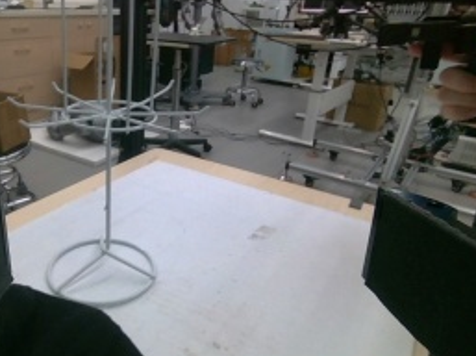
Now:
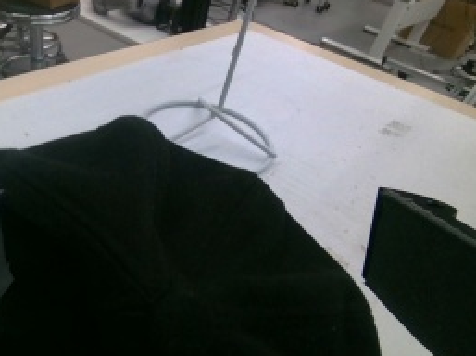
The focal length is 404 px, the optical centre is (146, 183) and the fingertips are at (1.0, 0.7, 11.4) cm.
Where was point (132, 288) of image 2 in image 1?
out of view
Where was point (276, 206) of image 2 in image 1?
[107, 335]
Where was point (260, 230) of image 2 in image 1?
[88, 353]
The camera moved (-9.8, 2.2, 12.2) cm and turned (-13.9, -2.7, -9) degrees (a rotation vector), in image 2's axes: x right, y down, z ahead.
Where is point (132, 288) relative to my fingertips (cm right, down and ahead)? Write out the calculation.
Same point in image 1: out of view, so can't triangulate
Estimated depth ≈ 12.6 cm
Right of the camera = (x - centre x) · depth / focal length = (132 - 146) · 12.6 / 404 = -0.4 cm
Down from the camera = (y - centre y) · depth / focal length = (288 - 183) · 12.6 / 404 = 3.3 cm
Offset = (right, down, depth) - fingertips = (-0.4, 3.3, 12.6) - (1.0, 0.7, 11.4) = (-1.4, 2.6, 1.2) cm
Between the fingers? no
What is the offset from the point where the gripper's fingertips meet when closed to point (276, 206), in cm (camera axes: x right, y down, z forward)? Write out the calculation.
Same point in image 1: (107, 335)
Lens distortion: small
Without the rotation = (107, 335) rotated by (13.9, 2.7, 9) degrees = (113, 225)
Shift in x = 113 - 276 = -163 px
Pixels from centre = 113 - 146 = -33 px
Depth = (focal length · move right - pixels from centre · move ahead) / shift = (404 · (-9.8) - (-33) · 12.2) / (-163) = (-3959.2 - (-402.6)) / (-163) = -3556.6 / (-163) = 21.8 cm
Right of the camera = (x - centre x) · depth / focal length = (276 - 146) · 21.8 / 404 = 7.0 cm
Down from the camera = (y - centre y) · depth / focal length = (206 - 183) · 21.8 / 404 = 1.2 cm
Offset = (right, down, depth) - fingertips = (7.0, 1.2, 21.8) - (1.0, 0.7, 11.4) = (6.0, 0.5, 10.4) cm
Between the fingers? no
